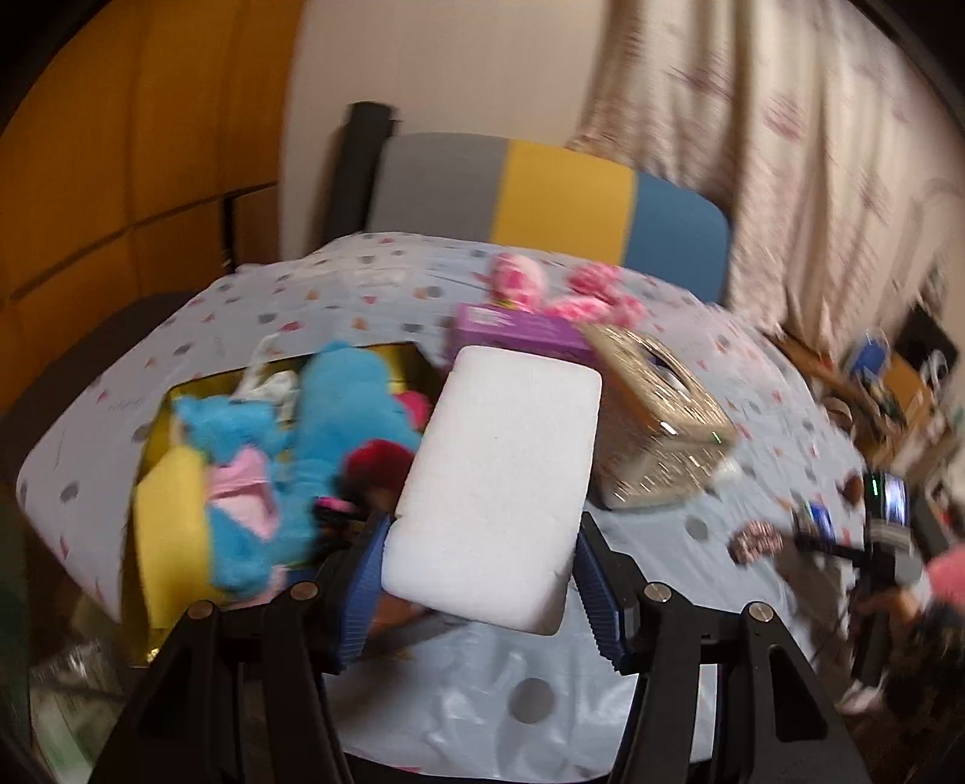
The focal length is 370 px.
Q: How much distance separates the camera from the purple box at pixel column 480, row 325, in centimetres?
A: 31.8 centimetres
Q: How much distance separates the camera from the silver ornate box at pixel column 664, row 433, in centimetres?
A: 25.5 centimetres
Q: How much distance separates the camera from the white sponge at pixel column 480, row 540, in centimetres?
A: 10.5 centimetres
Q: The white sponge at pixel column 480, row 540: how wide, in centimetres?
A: 5.6 centimetres
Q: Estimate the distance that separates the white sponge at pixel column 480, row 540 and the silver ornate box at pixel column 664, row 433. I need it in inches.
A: 8.1 inches
